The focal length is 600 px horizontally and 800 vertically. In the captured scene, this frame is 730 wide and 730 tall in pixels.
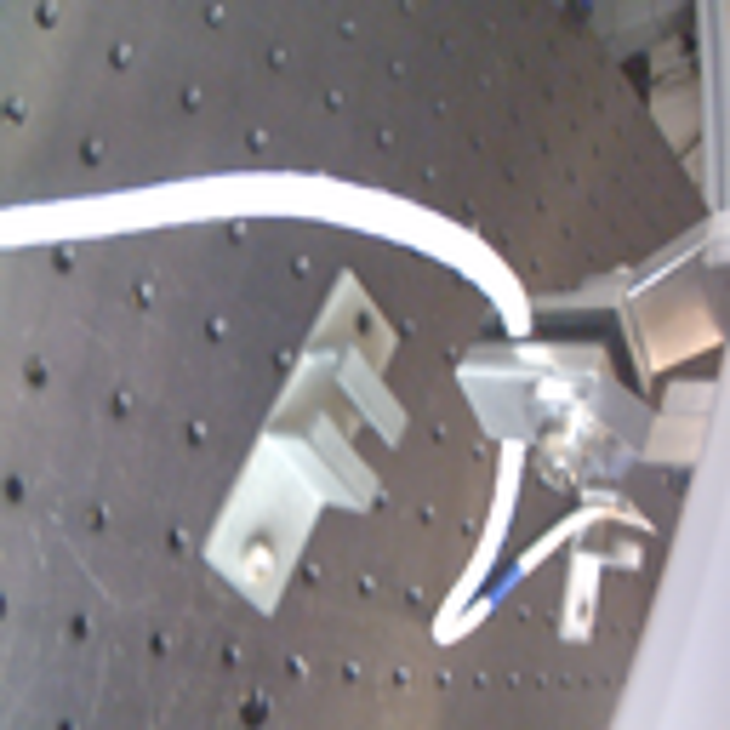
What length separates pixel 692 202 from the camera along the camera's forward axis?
1.368ft

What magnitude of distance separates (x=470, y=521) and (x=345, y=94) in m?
0.139

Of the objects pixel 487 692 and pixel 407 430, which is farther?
pixel 487 692

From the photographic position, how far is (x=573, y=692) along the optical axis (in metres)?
0.296

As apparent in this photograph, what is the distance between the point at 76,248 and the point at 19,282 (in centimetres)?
1.8

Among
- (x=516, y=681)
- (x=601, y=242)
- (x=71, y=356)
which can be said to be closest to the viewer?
(x=71, y=356)

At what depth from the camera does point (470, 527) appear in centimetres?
24.7

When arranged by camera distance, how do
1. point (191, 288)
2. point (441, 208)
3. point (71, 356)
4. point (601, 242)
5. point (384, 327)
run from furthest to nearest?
point (601, 242) > point (441, 208) > point (384, 327) > point (191, 288) > point (71, 356)

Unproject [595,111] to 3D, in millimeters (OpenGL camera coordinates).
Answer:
(139, 112, -324)

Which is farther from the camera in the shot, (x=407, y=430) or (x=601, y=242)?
(x=601, y=242)

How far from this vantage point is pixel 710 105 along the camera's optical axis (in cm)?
70.4

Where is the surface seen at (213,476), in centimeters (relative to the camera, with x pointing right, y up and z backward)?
(-4.4, -2.6, -17.7)

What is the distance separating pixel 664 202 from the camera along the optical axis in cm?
38.1

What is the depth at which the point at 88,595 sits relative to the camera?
15.2 centimetres

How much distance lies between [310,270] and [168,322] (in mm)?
52

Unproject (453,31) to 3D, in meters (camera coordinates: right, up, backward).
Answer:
(0.042, 0.111, -0.249)

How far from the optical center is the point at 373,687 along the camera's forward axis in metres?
0.212

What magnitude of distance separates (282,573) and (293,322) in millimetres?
61

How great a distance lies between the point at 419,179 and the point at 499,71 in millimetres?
74

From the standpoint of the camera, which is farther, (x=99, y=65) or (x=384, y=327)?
(x=384, y=327)

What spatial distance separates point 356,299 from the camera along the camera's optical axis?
209 mm

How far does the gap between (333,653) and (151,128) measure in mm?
144

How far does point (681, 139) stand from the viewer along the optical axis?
4.390 feet
